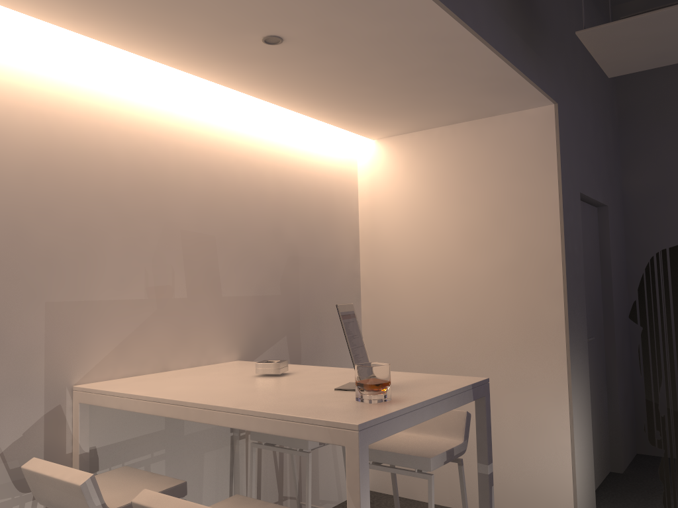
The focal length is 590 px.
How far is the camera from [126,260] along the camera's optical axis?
281 centimetres

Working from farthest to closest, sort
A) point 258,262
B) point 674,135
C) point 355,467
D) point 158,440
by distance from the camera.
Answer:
point 674,135 > point 258,262 > point 158,440 > point 355,467

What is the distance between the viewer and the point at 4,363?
91.9 inches

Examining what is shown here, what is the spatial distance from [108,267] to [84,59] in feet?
3.16

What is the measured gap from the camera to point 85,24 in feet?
7.97

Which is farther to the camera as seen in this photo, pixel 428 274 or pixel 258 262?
pixel 428 274

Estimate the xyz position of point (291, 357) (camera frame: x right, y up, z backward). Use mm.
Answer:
(-302, -661, -3748)

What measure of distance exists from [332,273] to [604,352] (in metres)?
2.31

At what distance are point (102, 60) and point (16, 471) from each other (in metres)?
1.84

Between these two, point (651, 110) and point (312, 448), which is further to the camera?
point (651, 110)

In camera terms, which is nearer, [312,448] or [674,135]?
[312,448]

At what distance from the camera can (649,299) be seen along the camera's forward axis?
2.19 m

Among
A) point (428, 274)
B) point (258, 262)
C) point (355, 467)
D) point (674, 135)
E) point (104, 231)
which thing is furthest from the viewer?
point (674, 135)

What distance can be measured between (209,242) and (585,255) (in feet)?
9.06

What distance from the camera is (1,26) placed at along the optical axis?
2.40 metres

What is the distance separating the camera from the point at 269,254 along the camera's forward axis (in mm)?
3637

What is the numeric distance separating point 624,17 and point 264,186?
2.11 metres

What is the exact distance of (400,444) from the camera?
2.76 meters

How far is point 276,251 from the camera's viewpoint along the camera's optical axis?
3.69 metres

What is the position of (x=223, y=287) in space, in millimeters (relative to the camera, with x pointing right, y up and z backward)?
(-651, -188, -3308)

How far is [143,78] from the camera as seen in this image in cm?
295

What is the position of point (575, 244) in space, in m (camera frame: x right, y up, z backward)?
(1.53, 0.06, -3.80)

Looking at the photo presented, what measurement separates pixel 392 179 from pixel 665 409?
3100 millimetres
